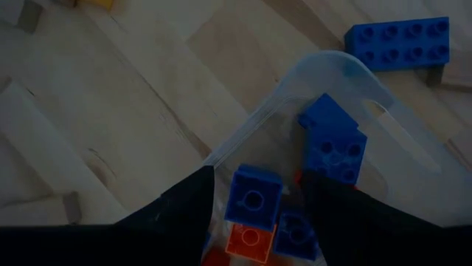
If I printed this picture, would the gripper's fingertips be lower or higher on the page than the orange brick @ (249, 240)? The gripper's fingertips are higher in the picture.
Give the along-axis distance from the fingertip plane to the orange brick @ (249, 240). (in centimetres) Looks like 4.3 centimetres.
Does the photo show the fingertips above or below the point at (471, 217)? In the photo, the fingertips are above the point at (471, 217).
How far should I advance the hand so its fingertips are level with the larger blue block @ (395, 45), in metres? 0.086 metres forward.
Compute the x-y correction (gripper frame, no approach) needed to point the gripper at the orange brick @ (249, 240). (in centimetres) Move 0.2 centimetres left and 8.0 centimetres down.
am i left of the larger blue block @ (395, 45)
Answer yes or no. yes
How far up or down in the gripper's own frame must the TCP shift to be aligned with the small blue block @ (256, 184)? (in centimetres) You'd move 2.9 centimetres down.
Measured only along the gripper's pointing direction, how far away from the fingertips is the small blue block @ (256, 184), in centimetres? Approximately 3.9 centimetres.
